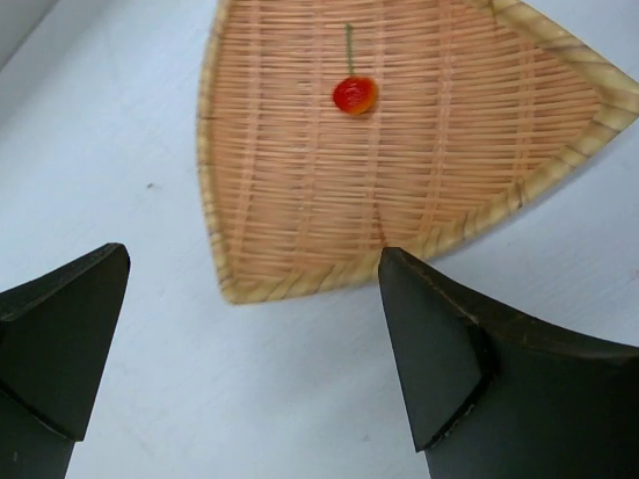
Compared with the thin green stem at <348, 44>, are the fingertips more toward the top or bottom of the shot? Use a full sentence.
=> The fingertips are nearer the bottom of the shot than the thin green stem at <348, 44>.
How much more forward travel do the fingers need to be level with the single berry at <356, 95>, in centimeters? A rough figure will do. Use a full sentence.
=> The fingertips would draw even with the single berry at <356, 95> after a forward move of 14 cm.
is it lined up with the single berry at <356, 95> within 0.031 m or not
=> No
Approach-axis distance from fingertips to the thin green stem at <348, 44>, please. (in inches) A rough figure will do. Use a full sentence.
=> Moving straight along its axis, the tool tip reaches the level of the thin green stem at <348, 44> after 7 in.
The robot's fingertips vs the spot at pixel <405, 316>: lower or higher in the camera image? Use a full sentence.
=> The robot's fingertips are higher in the camera image.
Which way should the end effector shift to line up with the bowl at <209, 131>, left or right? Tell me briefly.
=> The bowl at <209, 131> lies to the gripper's left.
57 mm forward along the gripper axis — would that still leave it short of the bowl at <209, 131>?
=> Yes
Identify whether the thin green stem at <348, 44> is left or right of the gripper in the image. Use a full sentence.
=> Compared with the jaws, the thin green stem at <348, 44> is off to the right.
